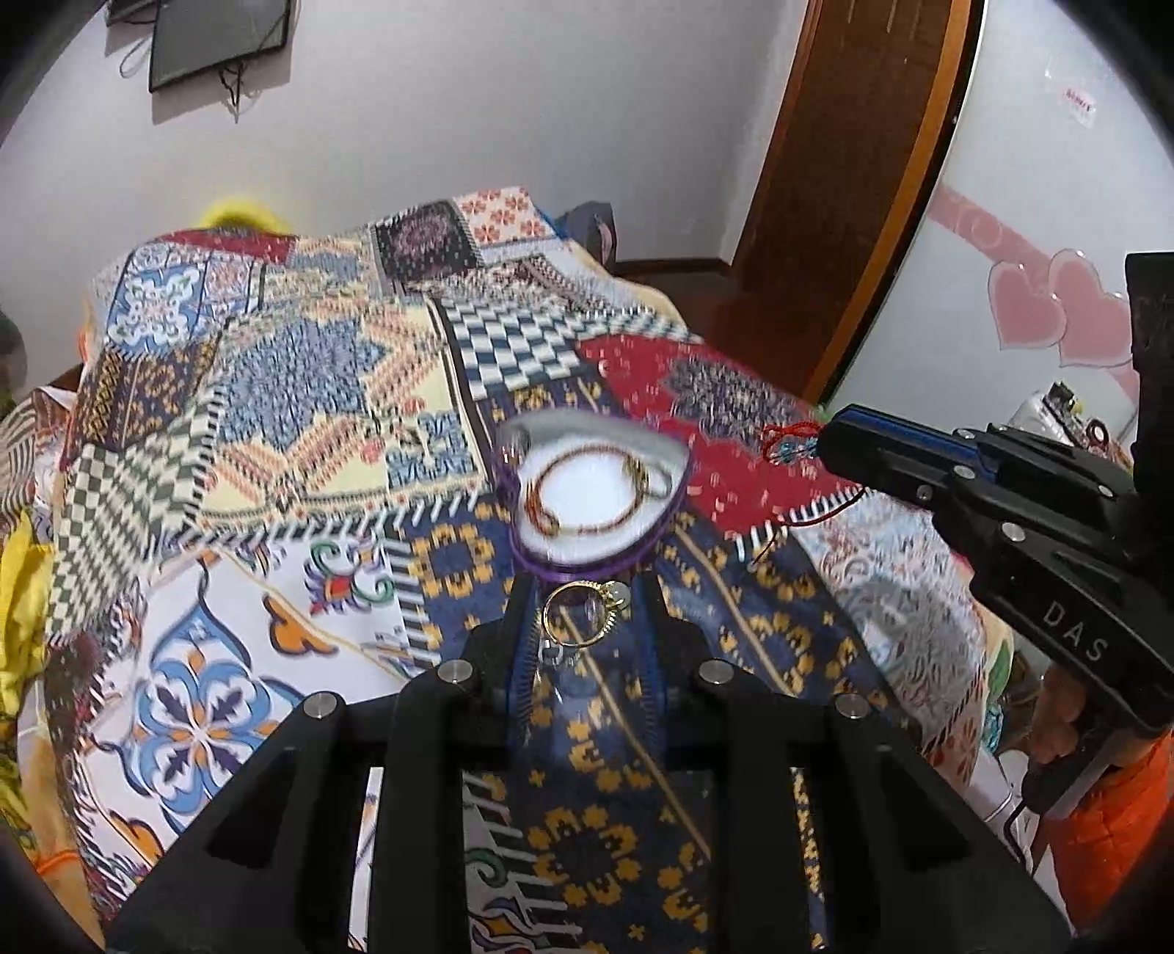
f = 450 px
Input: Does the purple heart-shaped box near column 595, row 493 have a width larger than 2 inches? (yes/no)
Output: Yes
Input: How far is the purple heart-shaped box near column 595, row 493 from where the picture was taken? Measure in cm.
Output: 21.3 centimetres
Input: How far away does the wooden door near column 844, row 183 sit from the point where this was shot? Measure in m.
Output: 1.293 metres
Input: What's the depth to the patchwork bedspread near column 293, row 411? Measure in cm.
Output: 23.4 centimetres
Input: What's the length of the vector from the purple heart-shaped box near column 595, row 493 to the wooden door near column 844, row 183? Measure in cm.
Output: 187.3 centimetres
